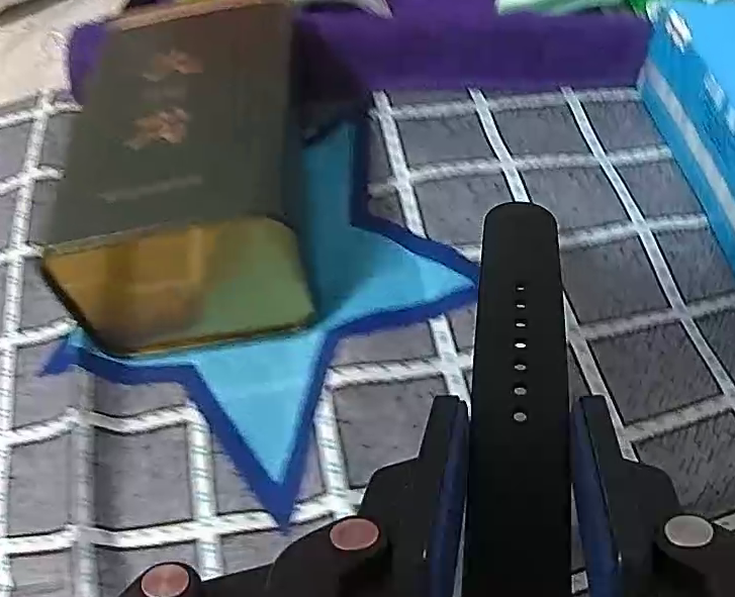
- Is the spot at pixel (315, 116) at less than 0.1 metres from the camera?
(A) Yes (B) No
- (B)
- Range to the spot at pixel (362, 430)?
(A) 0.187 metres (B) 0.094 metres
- (A)
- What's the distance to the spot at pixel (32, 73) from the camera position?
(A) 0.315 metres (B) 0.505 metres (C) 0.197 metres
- (A)
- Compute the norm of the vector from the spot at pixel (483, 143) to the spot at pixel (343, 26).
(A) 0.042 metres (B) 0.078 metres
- (B)
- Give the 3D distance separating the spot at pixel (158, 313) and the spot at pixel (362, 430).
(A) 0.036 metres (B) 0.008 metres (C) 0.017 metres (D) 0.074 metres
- (D)
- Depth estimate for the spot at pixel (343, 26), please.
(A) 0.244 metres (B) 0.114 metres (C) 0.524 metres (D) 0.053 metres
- (A)
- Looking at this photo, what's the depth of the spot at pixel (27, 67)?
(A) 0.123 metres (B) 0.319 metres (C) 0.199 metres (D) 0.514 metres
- (B)
